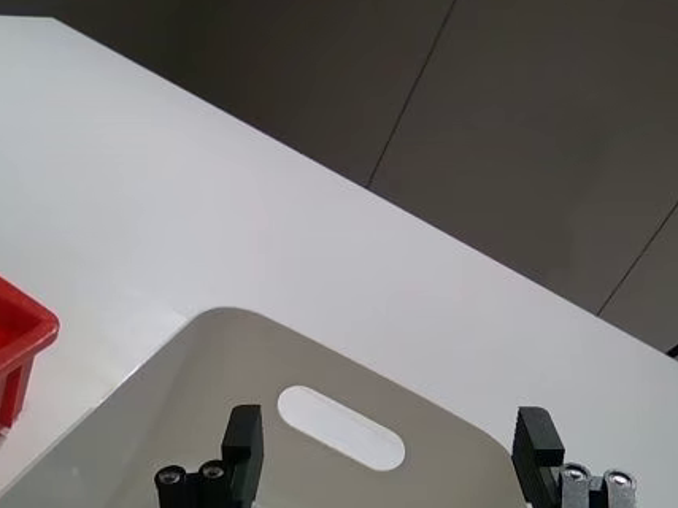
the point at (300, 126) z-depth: 398 centimetres
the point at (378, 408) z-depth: 38 centimetres
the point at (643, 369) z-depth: 87 centimetres
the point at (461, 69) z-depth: 345 centimetres
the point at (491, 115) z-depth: 351 centimetres
